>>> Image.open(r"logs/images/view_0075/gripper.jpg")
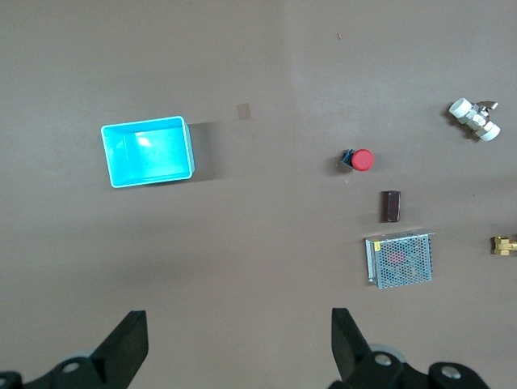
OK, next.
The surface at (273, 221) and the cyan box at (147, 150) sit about 28 centimeters from each other.
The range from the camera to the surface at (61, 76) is 58 centimeters.
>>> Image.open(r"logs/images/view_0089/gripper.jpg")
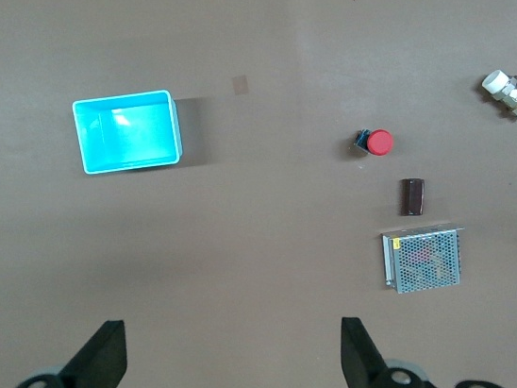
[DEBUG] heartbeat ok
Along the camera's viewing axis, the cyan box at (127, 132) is 60 centimeters out.
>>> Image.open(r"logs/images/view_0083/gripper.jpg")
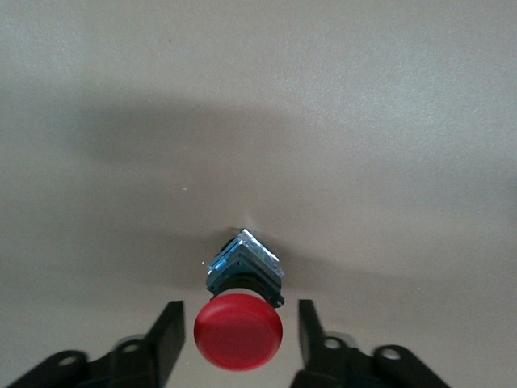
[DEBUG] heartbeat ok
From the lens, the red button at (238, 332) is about 13 centimeters away.
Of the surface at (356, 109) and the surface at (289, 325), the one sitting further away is the surface at (289, 325).
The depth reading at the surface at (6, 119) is 18 centimeters.
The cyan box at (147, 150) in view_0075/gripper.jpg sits 60 centimeters from the camera.
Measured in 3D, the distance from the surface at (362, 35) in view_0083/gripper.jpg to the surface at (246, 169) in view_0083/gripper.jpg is 10 centimeters.
